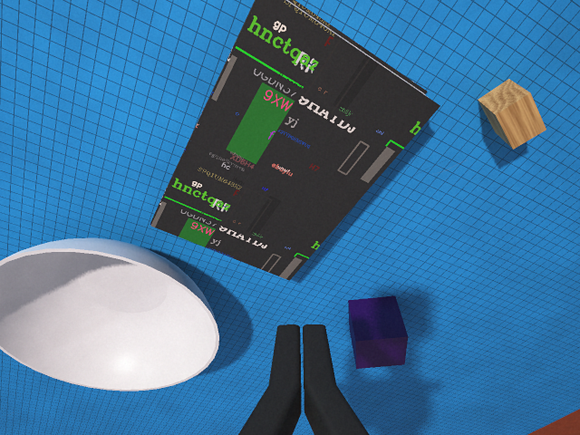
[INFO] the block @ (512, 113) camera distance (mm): 227
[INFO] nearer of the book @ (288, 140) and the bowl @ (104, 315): book
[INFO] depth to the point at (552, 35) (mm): 224
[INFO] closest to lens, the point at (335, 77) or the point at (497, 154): point at (335, 77)
